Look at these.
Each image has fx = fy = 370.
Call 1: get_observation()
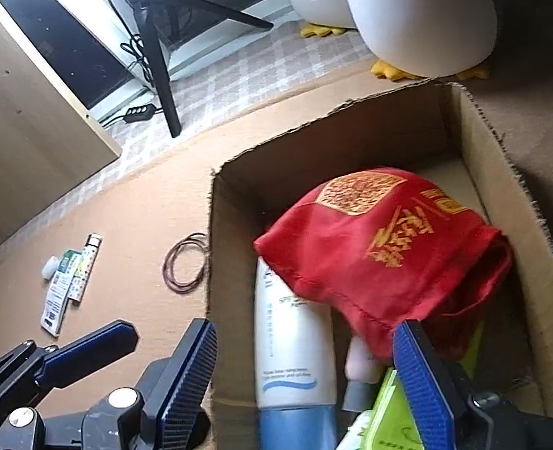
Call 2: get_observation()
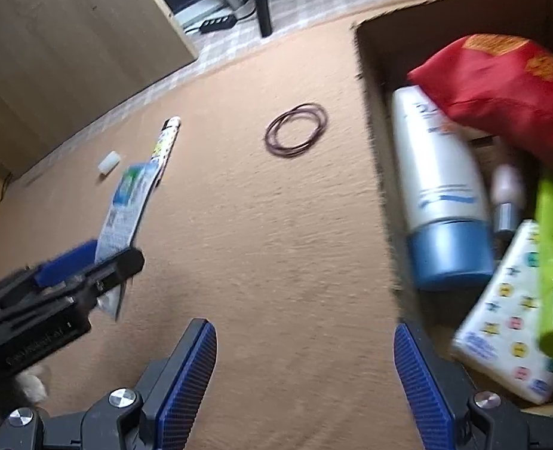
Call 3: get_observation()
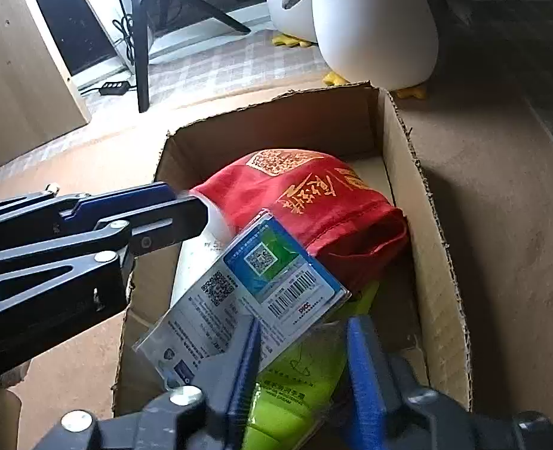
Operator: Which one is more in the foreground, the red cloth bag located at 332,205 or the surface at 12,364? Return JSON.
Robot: {"value": "surface at 12,364"}
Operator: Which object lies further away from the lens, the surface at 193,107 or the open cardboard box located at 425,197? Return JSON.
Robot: {"value": "surface at 193,107"}
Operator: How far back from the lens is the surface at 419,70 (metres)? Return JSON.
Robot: {"value_m": 0.286}
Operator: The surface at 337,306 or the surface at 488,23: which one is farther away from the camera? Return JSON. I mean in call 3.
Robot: {"value": "surface at 488,23"}
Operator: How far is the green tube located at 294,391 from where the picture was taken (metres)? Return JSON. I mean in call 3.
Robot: {"value_m": 0.161}
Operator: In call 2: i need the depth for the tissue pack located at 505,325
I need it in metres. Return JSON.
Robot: {"value_m": 0.138}
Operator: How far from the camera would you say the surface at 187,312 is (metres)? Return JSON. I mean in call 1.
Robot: {"value_m": 0.290}
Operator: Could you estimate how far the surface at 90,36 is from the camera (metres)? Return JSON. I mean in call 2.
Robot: {"value_m": 0.436}
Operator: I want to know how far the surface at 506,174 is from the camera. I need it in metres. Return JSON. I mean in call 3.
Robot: {"value_m": 0.243}
